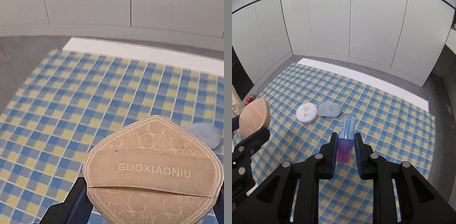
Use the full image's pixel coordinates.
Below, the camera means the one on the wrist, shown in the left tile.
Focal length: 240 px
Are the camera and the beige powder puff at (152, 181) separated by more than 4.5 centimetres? Yes
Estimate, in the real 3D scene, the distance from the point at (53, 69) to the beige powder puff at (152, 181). 33.9 centimetres
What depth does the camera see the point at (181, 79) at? 36.4 centimetres
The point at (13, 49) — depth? 129.9 centimetres
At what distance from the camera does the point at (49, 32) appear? 132.9 centimetres
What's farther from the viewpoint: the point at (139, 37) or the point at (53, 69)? The point at (139, 37)
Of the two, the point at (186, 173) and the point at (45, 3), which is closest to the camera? The point at (186, 173)
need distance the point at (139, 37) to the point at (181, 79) 92.3 centimetres
